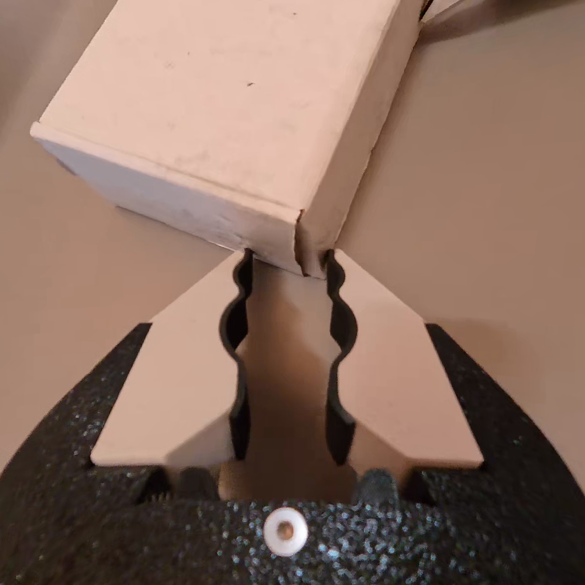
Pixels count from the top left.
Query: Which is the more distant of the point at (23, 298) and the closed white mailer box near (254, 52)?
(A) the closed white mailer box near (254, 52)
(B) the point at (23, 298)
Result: B
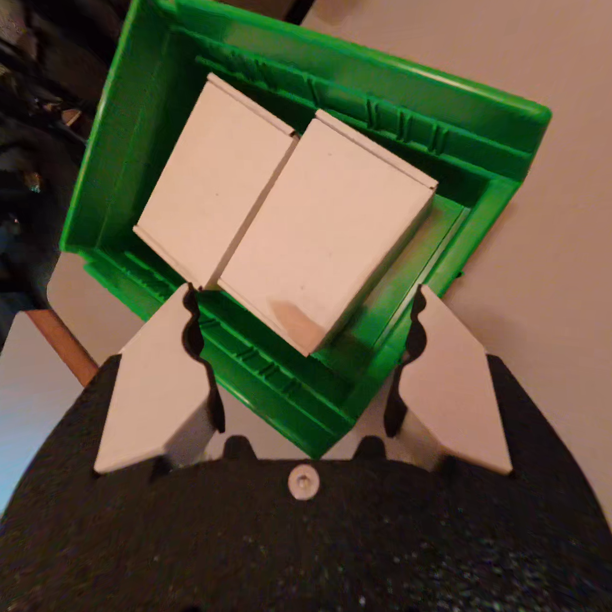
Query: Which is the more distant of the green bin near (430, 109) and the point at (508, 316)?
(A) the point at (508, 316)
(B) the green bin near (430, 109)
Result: A
